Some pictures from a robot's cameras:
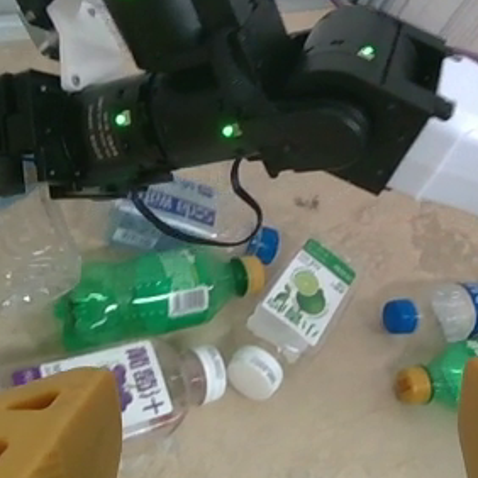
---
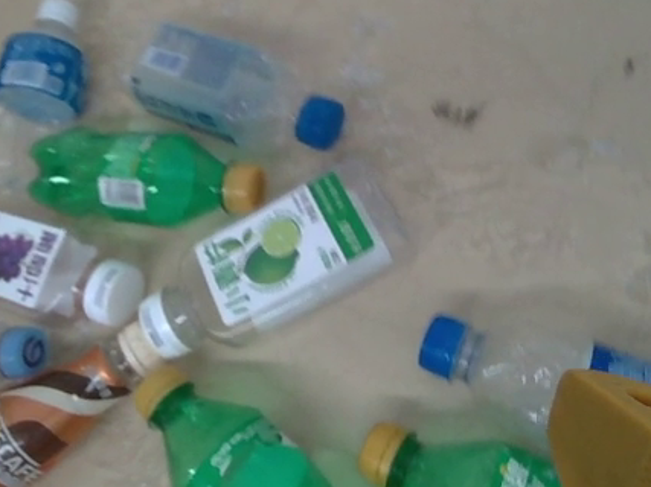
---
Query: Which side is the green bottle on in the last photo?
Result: left
